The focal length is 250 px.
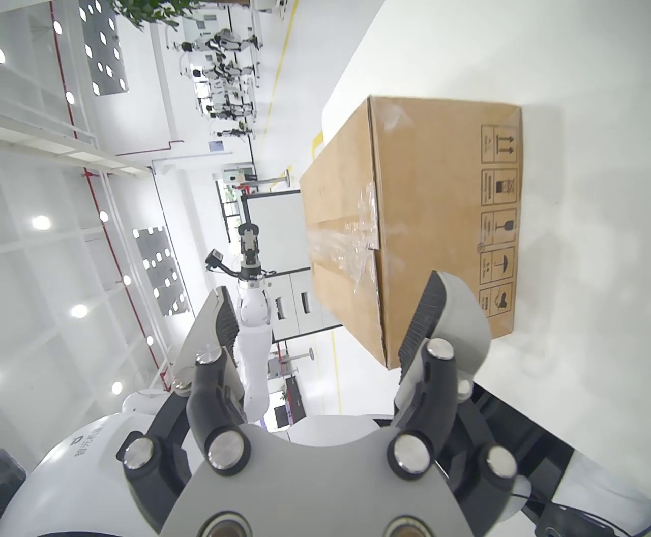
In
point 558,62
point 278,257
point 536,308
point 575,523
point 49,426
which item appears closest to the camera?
point 558,62

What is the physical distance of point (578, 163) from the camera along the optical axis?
0.619ft

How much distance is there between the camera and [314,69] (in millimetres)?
2200

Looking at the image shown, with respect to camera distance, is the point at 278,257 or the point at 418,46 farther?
the point at 278,257

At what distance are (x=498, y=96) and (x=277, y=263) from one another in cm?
100.9

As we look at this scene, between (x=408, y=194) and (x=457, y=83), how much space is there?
197mm

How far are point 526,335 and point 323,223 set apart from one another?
28.4 centimetres

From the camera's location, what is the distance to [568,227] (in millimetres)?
208

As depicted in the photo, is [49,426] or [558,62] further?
[49,426]

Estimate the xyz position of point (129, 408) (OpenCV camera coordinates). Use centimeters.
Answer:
(-42.5, 29.5, 54.4)

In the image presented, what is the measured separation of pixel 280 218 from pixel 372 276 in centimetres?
94.4

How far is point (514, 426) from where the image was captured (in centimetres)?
56.8

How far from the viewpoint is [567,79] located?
0.581ft

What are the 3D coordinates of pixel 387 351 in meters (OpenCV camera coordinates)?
(0.065, 0.076, 0.245)

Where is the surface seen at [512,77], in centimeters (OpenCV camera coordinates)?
(18.6, -19.3, 22.0)

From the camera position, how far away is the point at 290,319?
48.37 inches

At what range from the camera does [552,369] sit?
9.70 inches

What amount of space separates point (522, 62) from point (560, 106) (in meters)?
0.06

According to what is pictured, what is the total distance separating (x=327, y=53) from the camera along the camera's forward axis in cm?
188.7

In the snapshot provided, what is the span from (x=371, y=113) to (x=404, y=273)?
13.8 cm

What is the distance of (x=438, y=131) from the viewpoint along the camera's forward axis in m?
0.21

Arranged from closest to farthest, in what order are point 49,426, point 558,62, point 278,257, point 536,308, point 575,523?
point 558,62
point 536,308
point 575,523
point 278,257
point 49,426

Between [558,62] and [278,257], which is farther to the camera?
[278,257]
